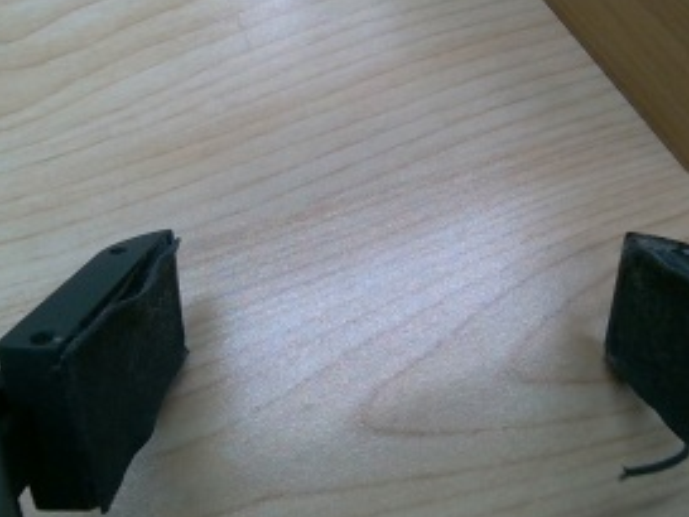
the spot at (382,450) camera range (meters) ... 0.092
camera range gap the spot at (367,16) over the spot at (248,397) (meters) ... 0.043
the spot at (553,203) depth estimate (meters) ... 0.114
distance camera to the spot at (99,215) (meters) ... 0.112
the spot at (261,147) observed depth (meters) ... 0.121
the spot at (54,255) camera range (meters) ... 0.108
